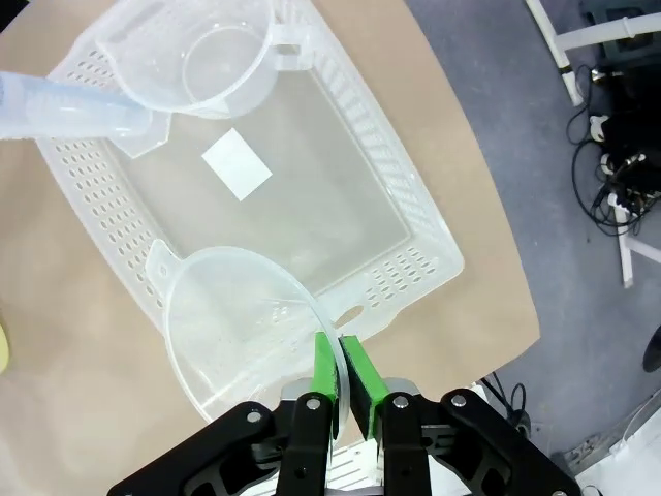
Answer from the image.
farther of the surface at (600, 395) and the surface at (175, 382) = surface at (600, 395)
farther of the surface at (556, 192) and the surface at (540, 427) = surface at (540, 427)
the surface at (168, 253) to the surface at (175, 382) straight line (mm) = 142
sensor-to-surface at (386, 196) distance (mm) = 309
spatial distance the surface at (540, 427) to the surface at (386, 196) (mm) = 1749
